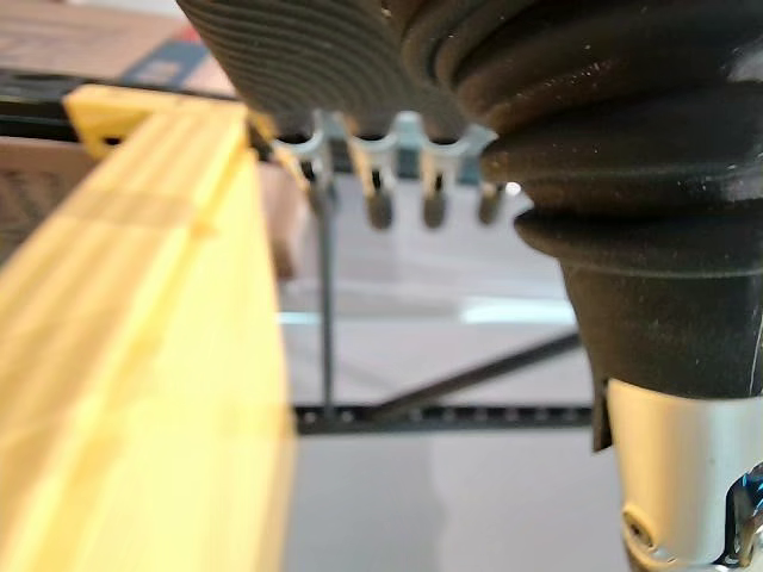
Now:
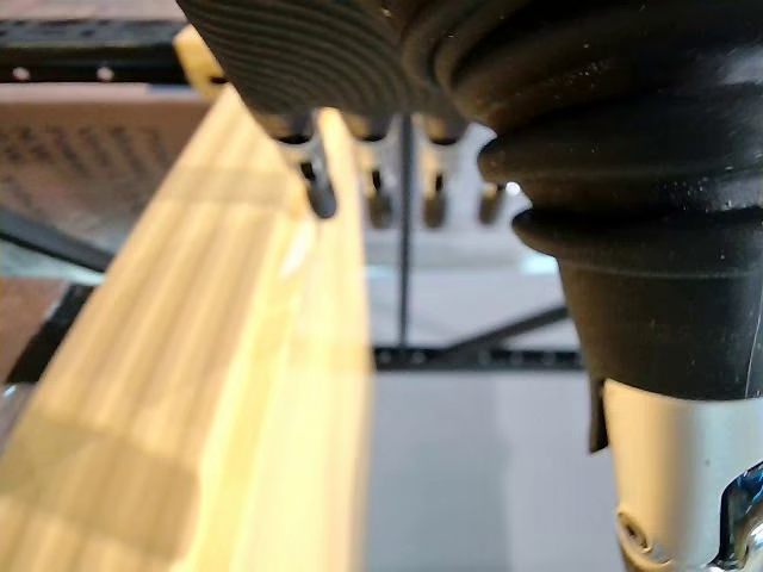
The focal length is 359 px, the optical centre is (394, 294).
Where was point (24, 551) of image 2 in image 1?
out of view
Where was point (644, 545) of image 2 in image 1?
on the gripper
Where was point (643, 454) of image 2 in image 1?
on the gripper
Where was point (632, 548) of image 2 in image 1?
on the gripper
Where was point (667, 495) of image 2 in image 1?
on the gripper
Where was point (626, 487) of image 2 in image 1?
on the gripper
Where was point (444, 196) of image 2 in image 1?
on the gripper
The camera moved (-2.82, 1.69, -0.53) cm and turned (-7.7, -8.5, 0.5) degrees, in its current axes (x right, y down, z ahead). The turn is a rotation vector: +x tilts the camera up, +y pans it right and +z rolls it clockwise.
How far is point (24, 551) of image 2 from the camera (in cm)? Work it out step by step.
Same point in image 1: out of view, so can't triangulate
Depth ≈ 7.1 cm
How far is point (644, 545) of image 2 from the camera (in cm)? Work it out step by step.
Same point in image 1: it moves with the camera, so can't triangulate
Depth ≈ 7.1 cm
